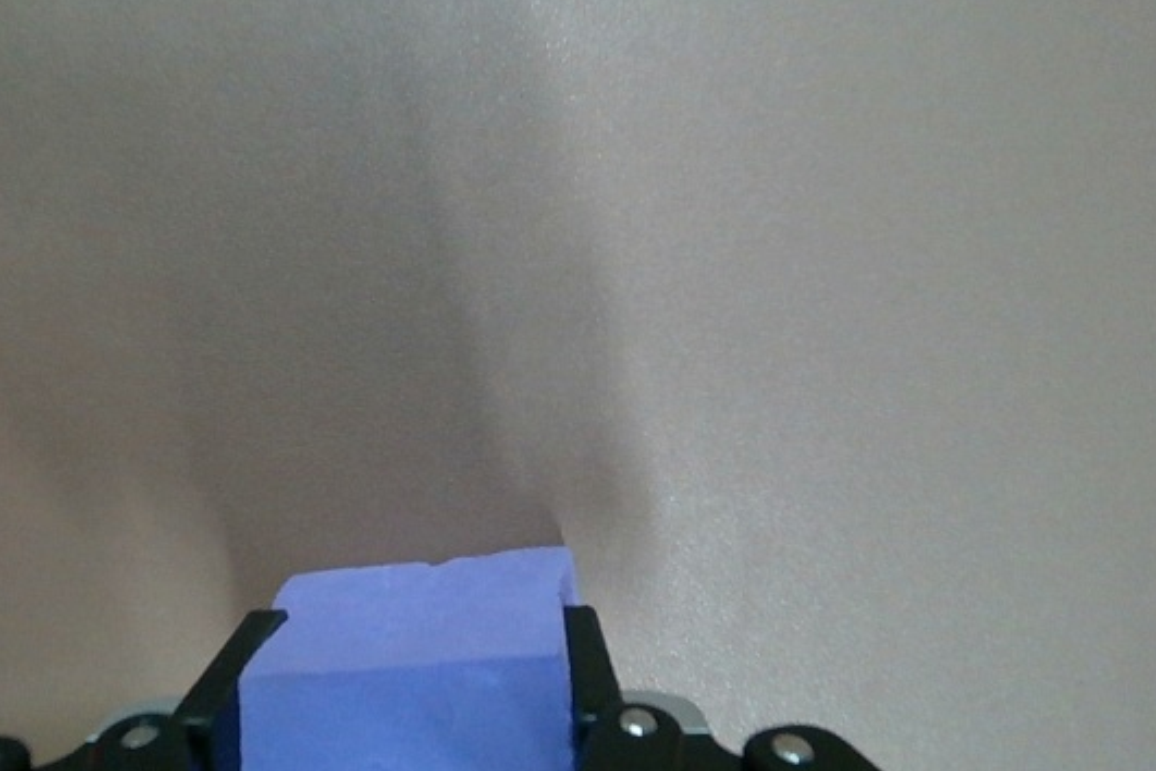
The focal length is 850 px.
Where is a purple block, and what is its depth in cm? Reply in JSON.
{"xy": [403, 684], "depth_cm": 12.1}
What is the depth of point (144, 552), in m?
0.185
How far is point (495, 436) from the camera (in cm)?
18.2
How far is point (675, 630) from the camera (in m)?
0.179
